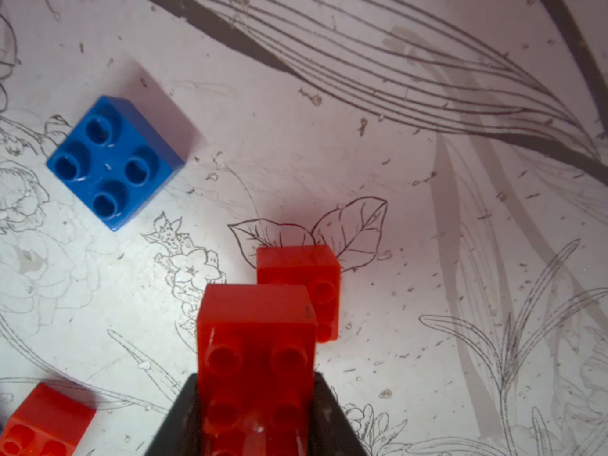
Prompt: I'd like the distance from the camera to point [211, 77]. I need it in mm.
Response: 105 mm

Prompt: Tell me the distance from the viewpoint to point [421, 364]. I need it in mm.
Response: 158 mm

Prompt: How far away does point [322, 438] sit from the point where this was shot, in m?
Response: 0.07 m

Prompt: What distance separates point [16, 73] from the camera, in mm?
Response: 92 mm

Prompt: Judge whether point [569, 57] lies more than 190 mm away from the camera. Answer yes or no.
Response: No

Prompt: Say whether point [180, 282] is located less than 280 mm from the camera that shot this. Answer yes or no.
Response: Yes

